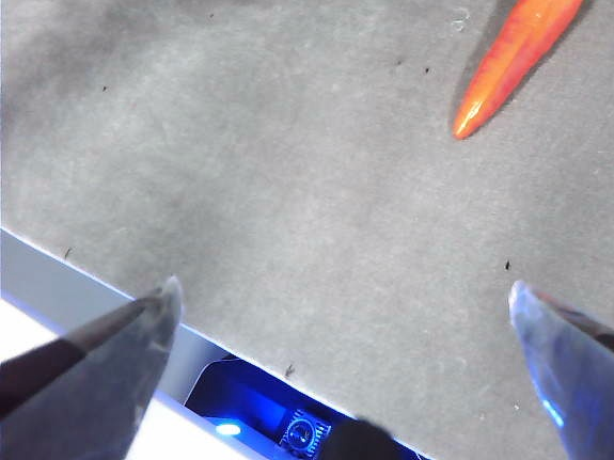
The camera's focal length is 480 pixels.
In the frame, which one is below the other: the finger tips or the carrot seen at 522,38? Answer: the finger tips
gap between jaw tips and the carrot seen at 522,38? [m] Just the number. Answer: 0.279
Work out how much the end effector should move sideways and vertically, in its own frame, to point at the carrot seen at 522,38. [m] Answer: right: 0.122, then up: 0.057
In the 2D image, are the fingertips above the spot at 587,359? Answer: yes
